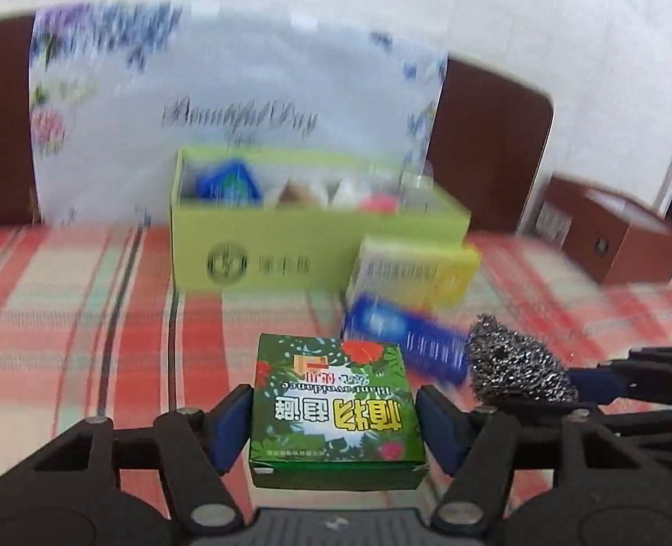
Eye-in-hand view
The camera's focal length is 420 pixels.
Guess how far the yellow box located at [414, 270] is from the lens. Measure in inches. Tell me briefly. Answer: It's 15.2 inches away.
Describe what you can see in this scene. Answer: A robot gripper is at a table covered with a red, white and green plaid cloth, with a dark green patterned box between its fingers. Behind it are a light green open box holding assorted items, a yellow and white box, a blue box and a silvery scrubber-like object. Further back are a white cloth printed with flowers and cursive writing, dark brown chair backs and a reddish-brown box.
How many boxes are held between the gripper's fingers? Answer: There is one box between the gripper's fingers.
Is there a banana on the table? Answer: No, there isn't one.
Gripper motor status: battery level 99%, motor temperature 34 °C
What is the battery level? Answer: It is 99%.
